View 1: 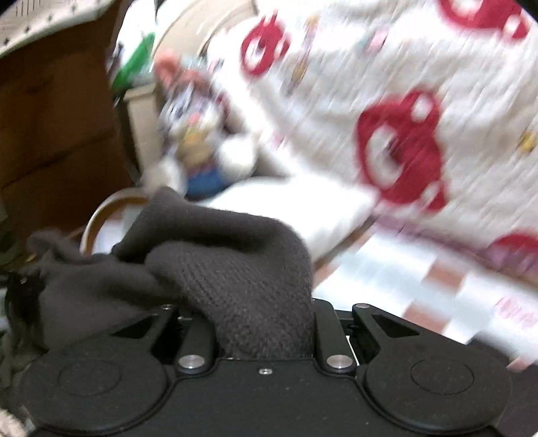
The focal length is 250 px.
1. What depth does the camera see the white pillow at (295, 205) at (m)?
Around 0.418 m.
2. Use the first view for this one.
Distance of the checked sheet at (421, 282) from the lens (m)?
0.345 m or so.
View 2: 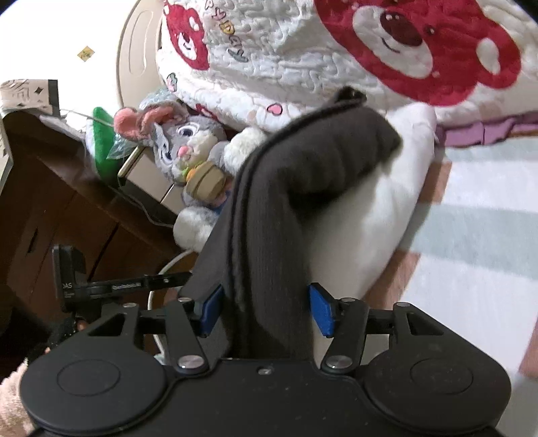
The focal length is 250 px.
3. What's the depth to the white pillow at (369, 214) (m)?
The depth is 0.210 m.
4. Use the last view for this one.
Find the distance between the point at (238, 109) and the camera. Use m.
It's about 0.541 m away.
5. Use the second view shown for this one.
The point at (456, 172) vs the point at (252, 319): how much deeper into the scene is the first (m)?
0.104 m, approximately.
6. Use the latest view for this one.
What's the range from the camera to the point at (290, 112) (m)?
Roughly 0.474 m.
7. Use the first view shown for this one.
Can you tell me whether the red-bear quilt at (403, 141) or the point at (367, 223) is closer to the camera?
It's the red-bear quilt at (403, 141).
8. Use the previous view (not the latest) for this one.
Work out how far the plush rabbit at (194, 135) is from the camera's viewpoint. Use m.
I'd estimate 0.634 m.
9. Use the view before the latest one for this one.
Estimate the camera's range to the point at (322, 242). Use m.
Roughly 0.387 m from the viewpoint.
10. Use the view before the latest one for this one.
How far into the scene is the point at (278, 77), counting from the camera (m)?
The camera is 0.584 m from the point at (278, 77).
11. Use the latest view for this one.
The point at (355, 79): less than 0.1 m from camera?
No
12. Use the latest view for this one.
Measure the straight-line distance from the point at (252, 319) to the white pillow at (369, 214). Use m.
About 0.149 m, straight-line.
